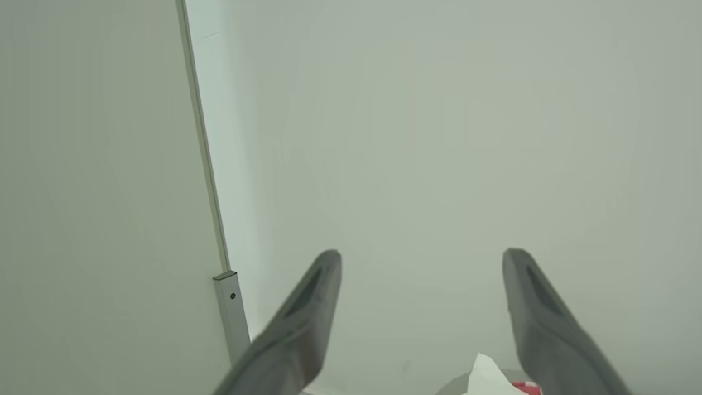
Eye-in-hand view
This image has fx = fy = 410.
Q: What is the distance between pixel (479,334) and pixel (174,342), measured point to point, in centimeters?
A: 58.1 cm
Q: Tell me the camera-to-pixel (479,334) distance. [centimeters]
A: 62.6 cm
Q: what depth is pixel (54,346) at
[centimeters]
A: 64.8 cm
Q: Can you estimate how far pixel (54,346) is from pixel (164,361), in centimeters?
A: 18.3 cm
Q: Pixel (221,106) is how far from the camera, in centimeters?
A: 86.6 cm
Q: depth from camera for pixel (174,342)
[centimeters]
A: 79.0 cm
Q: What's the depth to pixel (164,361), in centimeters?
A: 77.5 cm
